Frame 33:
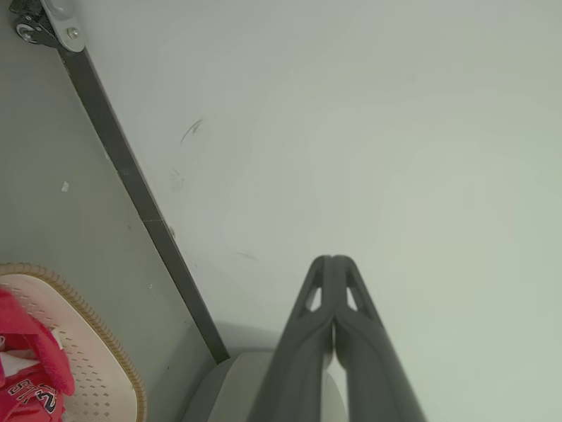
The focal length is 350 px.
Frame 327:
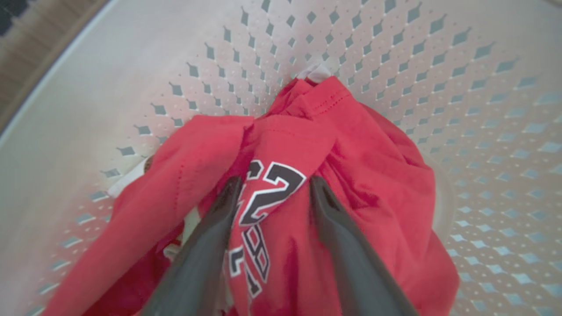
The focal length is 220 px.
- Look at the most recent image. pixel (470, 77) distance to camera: 10.0 centimeters
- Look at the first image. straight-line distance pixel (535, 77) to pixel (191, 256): 70.4 centimeters
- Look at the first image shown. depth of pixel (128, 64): 57.8 centimeters
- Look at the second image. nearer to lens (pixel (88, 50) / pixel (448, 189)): Pixel (88, 50)
